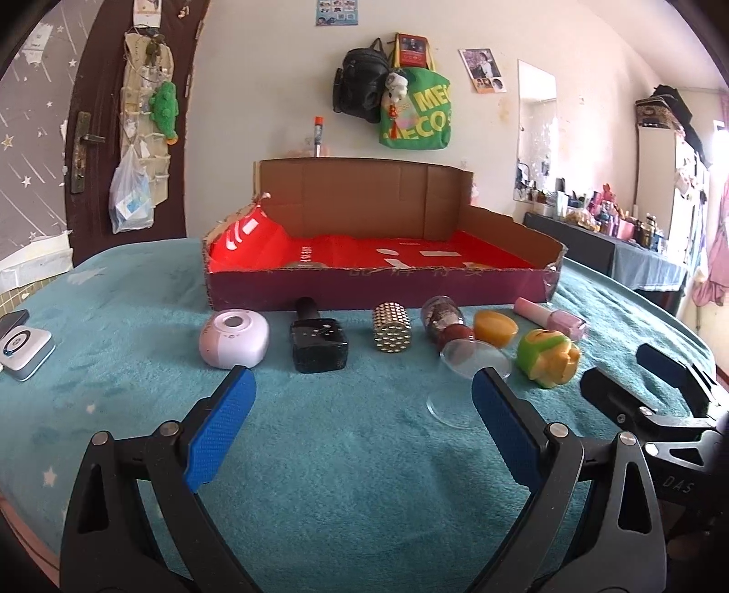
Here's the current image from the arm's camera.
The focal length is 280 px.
(1) If a push sent the black square bottle at (320, 342) sliding away from the green-and-yellow toy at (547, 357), which direction would it head from the camera's viewpoint, right or left?
Solution: left
(2) Between the claim that the green-and-yellow toy is further left than the black square bottle at (320, 342) and the claim that the black square bottle at (320, 342) is further left than the green-and-yellow toy, which is correct, the second claim or the first claim?
Solution: the second claim
(3) If a reach ended at the studded gold cylinder at (391, 322) instead of the pink nail polish bottle at (573, 326), which way must the arm go to fix it, left or right?
Solution: right
